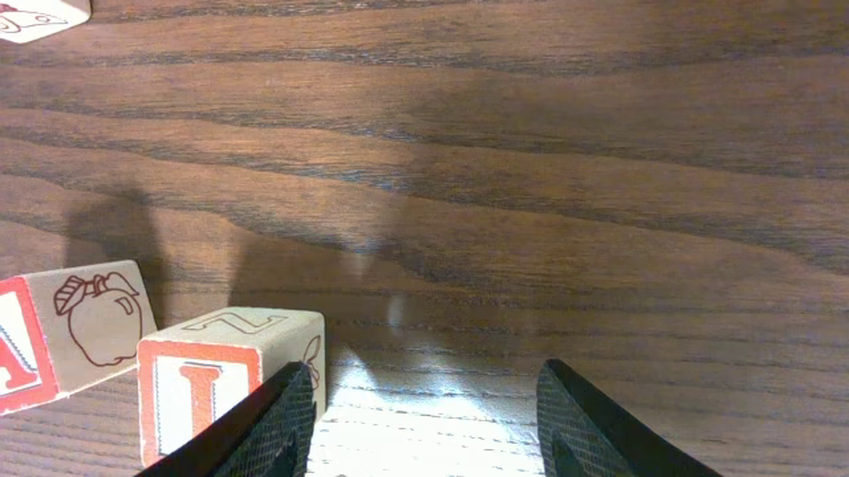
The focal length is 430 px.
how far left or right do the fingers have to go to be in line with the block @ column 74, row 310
Left by 8.4 cm.
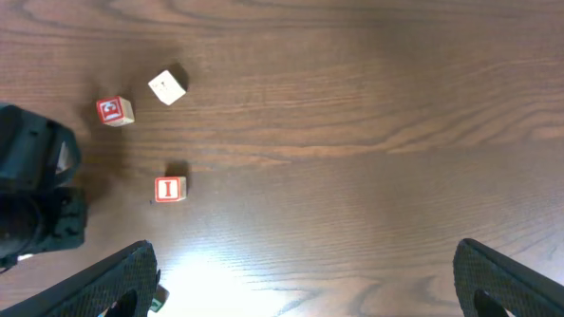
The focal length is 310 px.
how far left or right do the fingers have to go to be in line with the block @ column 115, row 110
Left by 24.0 cm.
